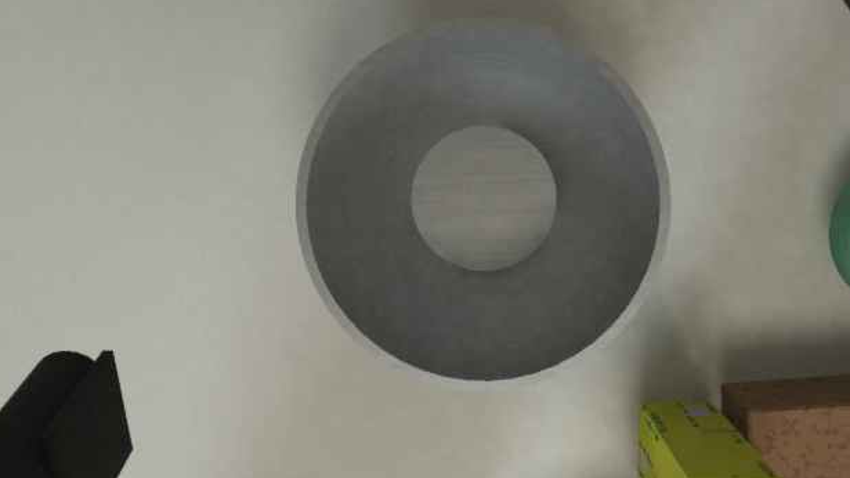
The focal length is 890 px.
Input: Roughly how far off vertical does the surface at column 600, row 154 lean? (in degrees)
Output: 29
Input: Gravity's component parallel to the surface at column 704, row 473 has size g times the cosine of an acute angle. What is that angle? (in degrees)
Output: 2
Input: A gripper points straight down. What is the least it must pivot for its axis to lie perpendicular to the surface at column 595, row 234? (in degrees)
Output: 59
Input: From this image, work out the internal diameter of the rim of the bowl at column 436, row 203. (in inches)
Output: 3.4
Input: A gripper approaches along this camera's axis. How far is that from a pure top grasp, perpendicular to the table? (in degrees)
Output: 7
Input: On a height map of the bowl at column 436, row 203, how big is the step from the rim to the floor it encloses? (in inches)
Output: 1.8
